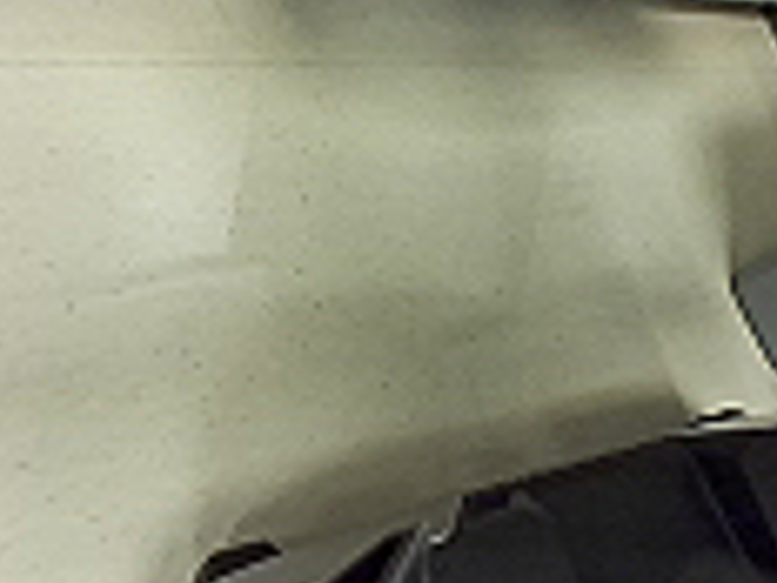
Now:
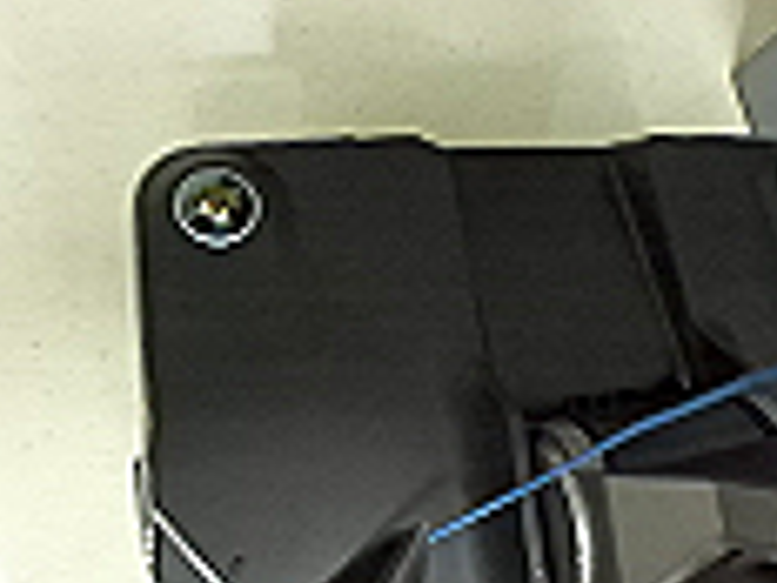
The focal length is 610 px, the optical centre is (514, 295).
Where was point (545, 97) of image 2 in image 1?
[568, 337]
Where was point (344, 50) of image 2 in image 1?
[366, 321]
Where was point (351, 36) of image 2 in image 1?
[372, 305]
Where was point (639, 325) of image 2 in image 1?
out of view
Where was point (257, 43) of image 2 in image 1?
[275, 330]
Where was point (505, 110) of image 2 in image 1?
[531, 359]
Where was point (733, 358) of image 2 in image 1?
out of view
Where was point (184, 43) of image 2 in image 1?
[195, 343]
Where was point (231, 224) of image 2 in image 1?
out of view
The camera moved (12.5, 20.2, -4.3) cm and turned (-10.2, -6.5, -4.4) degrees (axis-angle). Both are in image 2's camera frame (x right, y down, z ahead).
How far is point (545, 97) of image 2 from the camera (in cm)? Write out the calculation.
In image 1: (568, 337)
Lens distortion: small
Corrected for the turn = (568, 337) rotated by (10.2, 6.5, 4.4) degrees = (640, 235)
Disparity in y = 235 - 97 = 138 px
Pixels from centre = 235 - 295 = -60 px
Depth = (focal length × move down - pixels from centre × move ahead) / disparity = (610 × 20.2 - (-60) × (-4.3)) / 138 = (12322 - 258) / 138 = 12064 / 138 = 87.4 cm
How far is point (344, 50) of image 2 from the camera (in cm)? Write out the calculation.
In image 1: (366, 321)
Lens distortion: small
Corrected for the turn = (366, 321) rotated by (10.2, 6.5, 4.4) degrees = (439, 204)
Disparity in y = 204 - 50 = 154 px
Pixels from centre = 204 - 295 = -91 px
Depth = (focal length × move down - pixels from centre × move ahead) / disparity = (610 × 20.2 - (-91) × (-4.3)) / 154 = (12322 - 391.3) / 154 = 11930.7 / 154 = 77.5 cm
